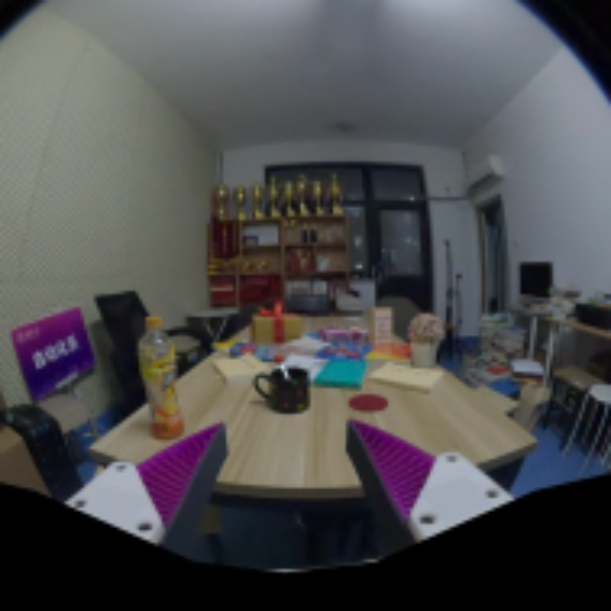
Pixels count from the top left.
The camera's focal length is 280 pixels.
[request] Is the purple sign at less than 110 inches from the camera? It may not be in the frame, in which case answer "missing".
[reply] yes
[request] quick check: the surface at (344,505) or the surface at (234,450) closer to cam?
[reply] surface at (344,505)
[request] Which is further into the scene, the surface at (295,147) or the long wooden table @ (286,447)? It may not be in the frame, in which case answer "missing".
[reply] surface at (295,147)
[request] What's nearer the camera in this picture, the black mug or the surface at (418,331)? It may not be in the frame, in which case answer "missing".
[reply] black mug
